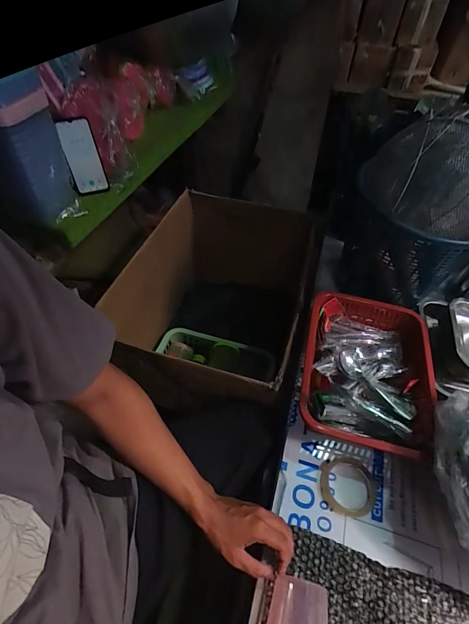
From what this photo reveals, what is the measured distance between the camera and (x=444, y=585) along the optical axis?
52.0cm

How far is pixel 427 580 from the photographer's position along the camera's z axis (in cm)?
52.3

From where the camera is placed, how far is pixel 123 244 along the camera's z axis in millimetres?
1355

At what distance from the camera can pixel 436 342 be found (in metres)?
0.820

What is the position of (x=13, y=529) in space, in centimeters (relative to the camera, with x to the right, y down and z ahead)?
(-19.4, 19.1, 29.4)

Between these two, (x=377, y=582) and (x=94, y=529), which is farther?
(x=377, y=582)

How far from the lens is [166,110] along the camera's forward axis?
1003mm

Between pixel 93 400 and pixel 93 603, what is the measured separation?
221 mm

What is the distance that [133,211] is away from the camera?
137.6 centimetres

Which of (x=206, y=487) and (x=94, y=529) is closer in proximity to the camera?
(x=94, y=529)

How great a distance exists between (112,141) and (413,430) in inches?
33.67

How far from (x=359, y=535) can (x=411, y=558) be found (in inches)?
3.42

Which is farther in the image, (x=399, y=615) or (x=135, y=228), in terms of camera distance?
(x=135, y=228)

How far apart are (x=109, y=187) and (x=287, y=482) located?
2.364 ft

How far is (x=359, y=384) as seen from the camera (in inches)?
27.03

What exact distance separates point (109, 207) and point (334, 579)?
836 mm

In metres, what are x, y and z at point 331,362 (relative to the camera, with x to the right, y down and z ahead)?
(0.201, 0.106, 0.697)

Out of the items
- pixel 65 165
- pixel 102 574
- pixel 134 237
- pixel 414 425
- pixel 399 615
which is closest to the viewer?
pixel 102 574

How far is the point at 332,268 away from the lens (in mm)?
960

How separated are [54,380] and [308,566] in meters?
0.479

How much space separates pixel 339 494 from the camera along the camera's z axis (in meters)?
0.591

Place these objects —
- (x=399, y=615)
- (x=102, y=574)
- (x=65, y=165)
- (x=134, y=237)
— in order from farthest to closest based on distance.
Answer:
(x=134, y=237), (x=65, y=165), (x=399, y=615), (x=102, y=574)

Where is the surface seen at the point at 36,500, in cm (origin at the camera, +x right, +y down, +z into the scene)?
(-19.0, 18.2, 32.2)
